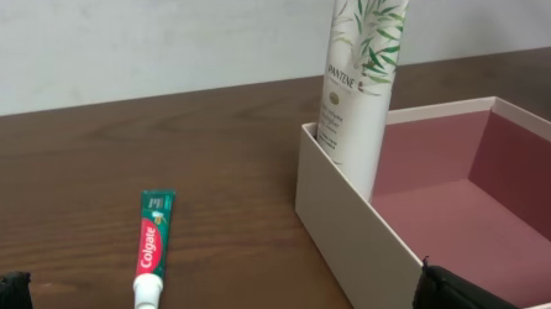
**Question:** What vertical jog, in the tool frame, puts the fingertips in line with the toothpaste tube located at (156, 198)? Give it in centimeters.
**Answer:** Down 14.2 cm

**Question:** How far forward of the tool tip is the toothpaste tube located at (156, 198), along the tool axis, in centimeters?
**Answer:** 25.6 cm

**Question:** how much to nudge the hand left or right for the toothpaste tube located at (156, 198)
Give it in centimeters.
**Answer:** Left 5.8 cm

